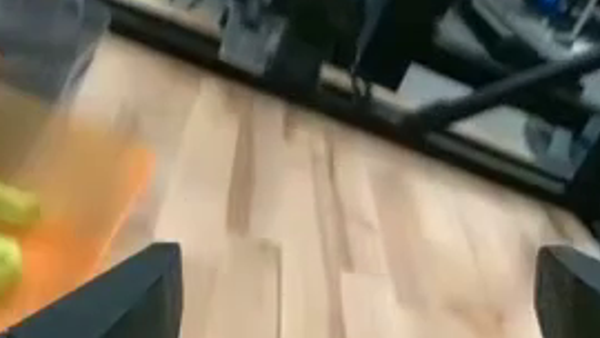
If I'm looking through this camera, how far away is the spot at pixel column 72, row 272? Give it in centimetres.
I'd say 39.7 cm.
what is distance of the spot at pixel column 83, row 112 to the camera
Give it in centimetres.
Approximately 57.1 cm.
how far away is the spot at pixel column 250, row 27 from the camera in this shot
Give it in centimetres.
82.2 cm, roughly.
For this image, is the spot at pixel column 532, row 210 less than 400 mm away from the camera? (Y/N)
N
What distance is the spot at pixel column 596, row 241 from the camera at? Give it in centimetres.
Maybe 77.4 cm.
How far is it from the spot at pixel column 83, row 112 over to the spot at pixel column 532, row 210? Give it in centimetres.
It's about 47.7 cm.
